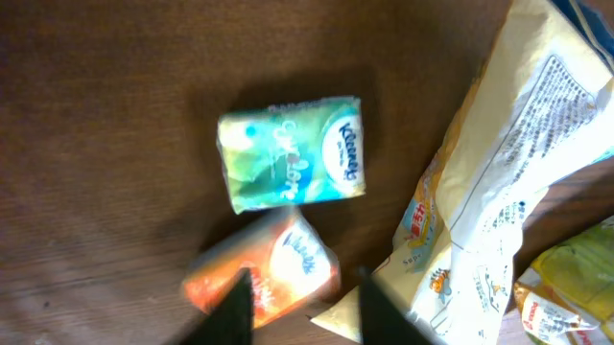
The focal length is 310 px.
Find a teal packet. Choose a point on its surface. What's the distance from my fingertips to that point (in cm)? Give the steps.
Where the fingertips would meet: pixel (304, 283), depth ≈ 9.5 cm
Teal packet: pixel (289, 144), depth ≈ 16.1 cm
Forward = object depth - fingertip depth = 16.1 - 9.5 = 6.6 cm
Right of the fingertips ≈ -0.9 cm
Down from the fingertips ≈ -4.9 cm
Total distance = sqrt(forward^2 + right^2 + down^2) = sqrt(6.6^2 + (-0.9)^2 + (-4.9)^2) = 8.3 cm
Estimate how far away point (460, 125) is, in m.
0.145
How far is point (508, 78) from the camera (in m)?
0.124
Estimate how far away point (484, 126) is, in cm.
13.2
